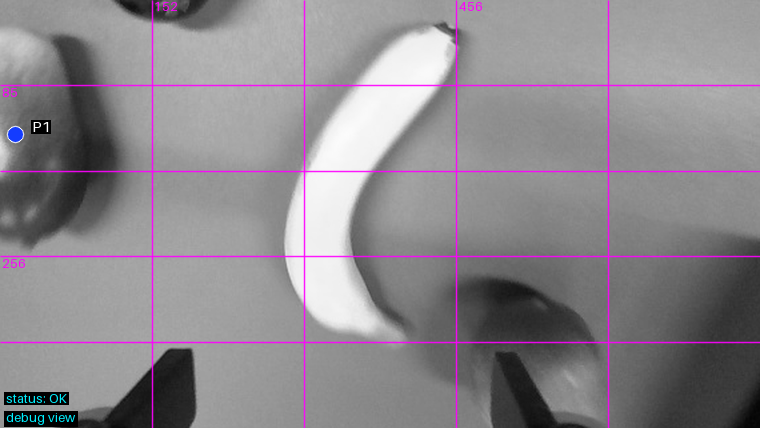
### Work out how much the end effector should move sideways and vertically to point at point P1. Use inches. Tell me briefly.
Approximately 7.0 inches to the left and 3.1 inches up.

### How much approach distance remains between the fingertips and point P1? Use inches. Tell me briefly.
Point P1: 4.4 inches.

